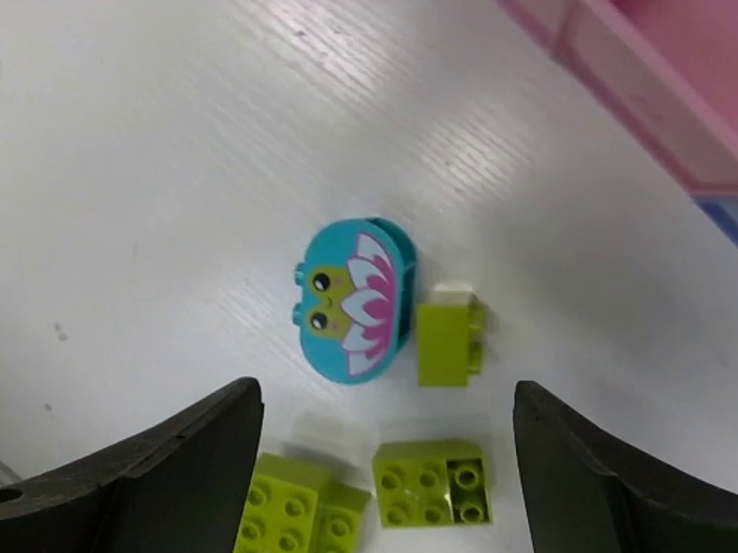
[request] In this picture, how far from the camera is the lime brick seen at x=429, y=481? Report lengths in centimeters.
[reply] 24.2
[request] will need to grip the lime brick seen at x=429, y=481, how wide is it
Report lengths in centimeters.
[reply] 4.5
